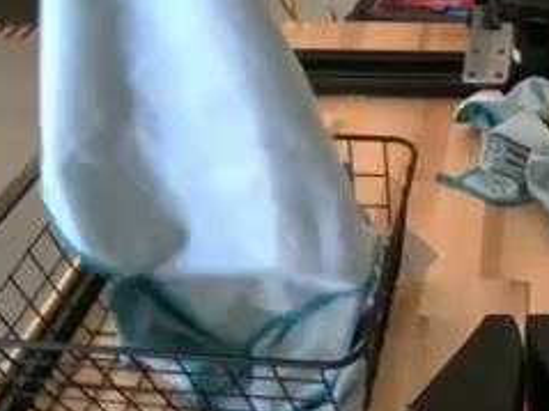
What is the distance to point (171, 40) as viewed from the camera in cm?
39.9

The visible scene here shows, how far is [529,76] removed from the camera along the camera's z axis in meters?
0.78

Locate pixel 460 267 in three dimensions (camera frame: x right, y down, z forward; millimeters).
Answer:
(158, 53, 619)

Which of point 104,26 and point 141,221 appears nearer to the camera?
point 104,26

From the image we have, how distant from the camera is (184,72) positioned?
40.8 centimetres

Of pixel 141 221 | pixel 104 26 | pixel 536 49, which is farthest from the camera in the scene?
pixel 536 49

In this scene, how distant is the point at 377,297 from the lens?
1.675ft

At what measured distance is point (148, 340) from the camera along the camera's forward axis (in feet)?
1.60

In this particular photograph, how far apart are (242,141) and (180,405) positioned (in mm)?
210

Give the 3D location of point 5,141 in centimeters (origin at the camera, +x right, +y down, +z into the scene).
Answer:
(-83.5, -20.6, 265.6)

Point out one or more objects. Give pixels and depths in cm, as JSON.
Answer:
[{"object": "towel", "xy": [173, 95], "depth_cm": 41.7}]

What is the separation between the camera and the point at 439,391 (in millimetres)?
76

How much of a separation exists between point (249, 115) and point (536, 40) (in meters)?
0.47

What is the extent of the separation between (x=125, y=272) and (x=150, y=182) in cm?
5.9

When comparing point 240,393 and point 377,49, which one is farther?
point 377,49

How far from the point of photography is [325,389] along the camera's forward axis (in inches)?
18.74

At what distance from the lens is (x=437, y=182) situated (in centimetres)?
71.4

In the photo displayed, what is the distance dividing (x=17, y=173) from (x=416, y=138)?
6.365 ft
